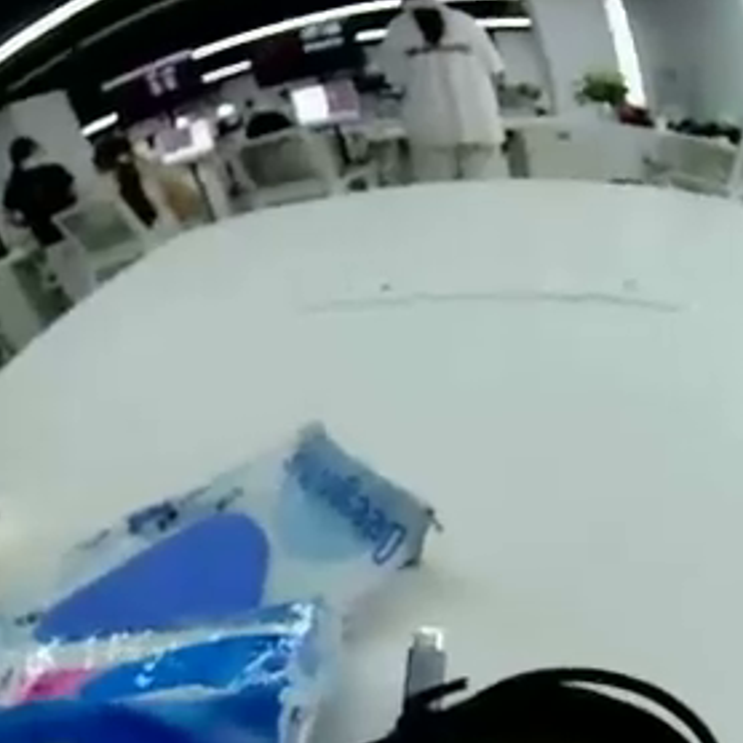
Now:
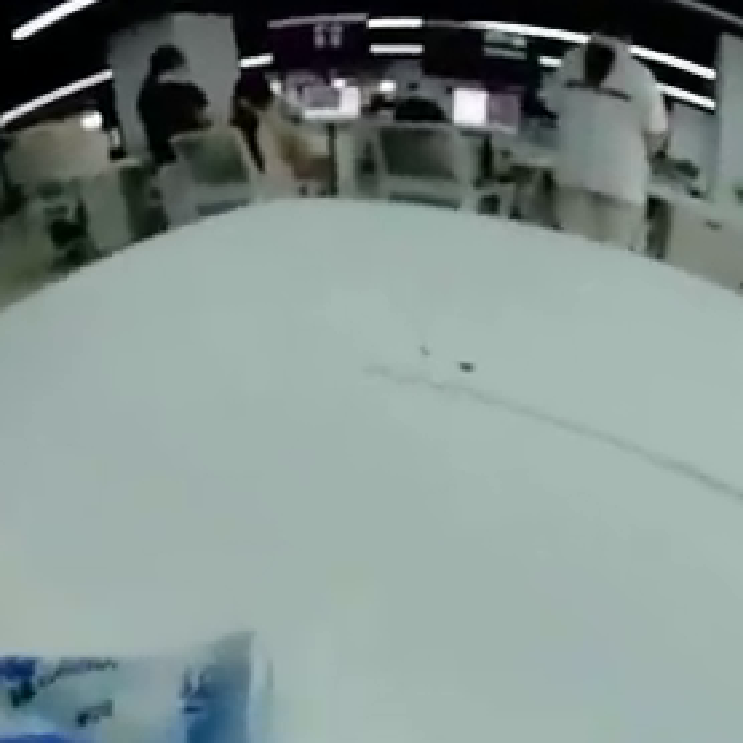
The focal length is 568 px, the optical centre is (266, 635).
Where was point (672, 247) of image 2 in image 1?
[534, 168]
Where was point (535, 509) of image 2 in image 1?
[463, 339]
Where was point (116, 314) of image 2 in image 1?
[99, 342]
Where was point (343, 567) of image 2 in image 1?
[352, 399]
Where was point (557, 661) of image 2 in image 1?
[509, 398]
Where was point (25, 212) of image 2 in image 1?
out of view
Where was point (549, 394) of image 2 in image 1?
[450, 283]
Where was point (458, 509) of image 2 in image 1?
[412, 353]
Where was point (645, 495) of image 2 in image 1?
[536, 313]
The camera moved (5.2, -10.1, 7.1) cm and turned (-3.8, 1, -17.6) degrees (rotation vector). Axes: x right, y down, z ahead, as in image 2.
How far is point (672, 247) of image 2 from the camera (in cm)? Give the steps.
Same point in image 1: (534, 168)
Lens distortion: too large to triangulate
Estimated depth ≈ 162.7 cm
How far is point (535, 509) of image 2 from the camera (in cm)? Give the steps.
Same point in image 1: (463, 339)
Lens distortion: too large to triangulate
Estimated depth ≈ 21.5 cm
